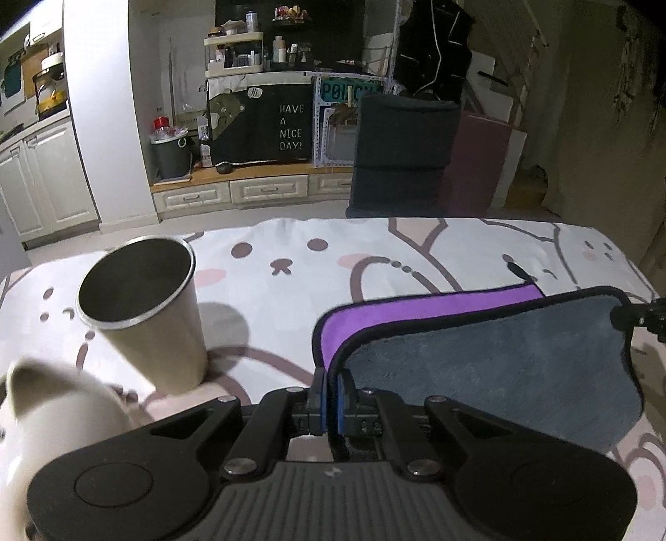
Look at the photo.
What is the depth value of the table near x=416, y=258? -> 35.8 centimeters
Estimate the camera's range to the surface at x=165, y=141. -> 145.1 centimeters
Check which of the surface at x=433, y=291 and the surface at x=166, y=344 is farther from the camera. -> the surface at x=433, y=291
